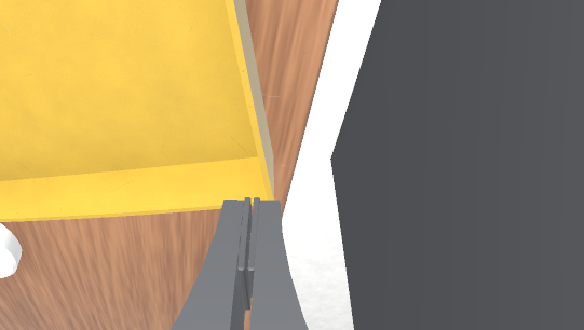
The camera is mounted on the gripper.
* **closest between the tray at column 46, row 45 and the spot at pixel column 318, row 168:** The tray at column 46, row 45
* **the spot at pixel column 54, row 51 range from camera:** 238 mm
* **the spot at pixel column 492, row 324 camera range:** 551 mm
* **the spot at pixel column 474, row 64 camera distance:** 657 mm
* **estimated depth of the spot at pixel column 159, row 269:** 410 mm
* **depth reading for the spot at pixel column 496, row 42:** 597 mm
